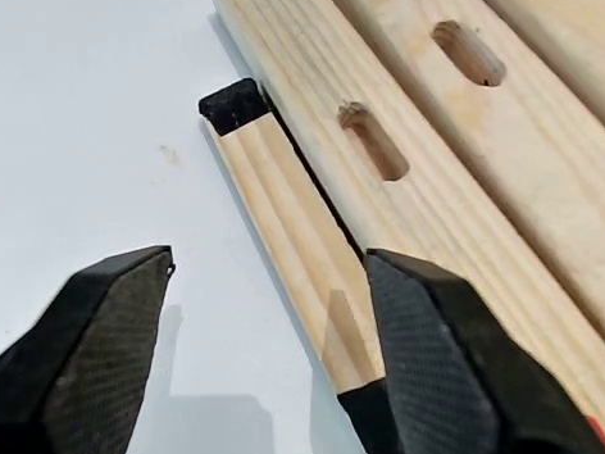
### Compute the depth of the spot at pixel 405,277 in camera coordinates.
~0.078 m

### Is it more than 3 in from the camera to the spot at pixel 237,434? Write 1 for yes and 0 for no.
1

